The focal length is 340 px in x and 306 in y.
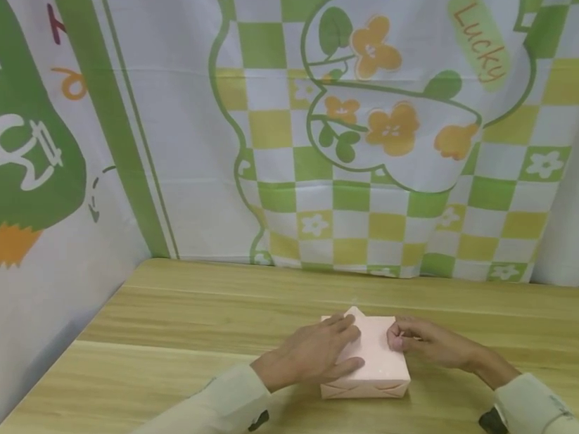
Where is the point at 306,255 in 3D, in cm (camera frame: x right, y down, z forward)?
(3.8, 9.3, 73.7)

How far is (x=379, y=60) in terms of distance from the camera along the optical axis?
19.59 inches

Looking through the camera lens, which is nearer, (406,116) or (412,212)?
(406,116)

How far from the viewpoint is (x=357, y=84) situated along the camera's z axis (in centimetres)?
52.9

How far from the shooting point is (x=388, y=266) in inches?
28.14

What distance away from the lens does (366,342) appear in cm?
51.7

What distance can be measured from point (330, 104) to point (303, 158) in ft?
0.384

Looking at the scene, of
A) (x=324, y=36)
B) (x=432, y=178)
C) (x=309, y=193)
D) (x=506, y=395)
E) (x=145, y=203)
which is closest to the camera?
(x=506, y=395)

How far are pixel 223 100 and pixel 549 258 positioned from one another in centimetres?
71.5

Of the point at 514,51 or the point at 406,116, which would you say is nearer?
the point at 514,51

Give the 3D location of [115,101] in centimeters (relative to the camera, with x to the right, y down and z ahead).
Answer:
(-30.3, -22.5, 64.0)

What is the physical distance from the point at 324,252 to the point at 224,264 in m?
0.248

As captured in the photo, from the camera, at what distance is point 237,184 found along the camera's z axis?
686 millimetres

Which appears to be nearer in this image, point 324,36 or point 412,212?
point 324,36

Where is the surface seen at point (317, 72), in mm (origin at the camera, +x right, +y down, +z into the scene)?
(46, -256, 544)

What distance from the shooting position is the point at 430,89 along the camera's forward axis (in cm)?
49.4

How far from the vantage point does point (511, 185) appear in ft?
1.852

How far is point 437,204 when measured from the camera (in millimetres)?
604

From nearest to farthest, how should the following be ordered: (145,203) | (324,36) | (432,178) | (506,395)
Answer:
(506,395)
(324,36)
(432,178)
(145,203)

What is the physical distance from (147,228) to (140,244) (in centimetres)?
4.8

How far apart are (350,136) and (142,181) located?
1.417ft

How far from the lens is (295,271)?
78.1 centimetres

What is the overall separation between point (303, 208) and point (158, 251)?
0.386 metres
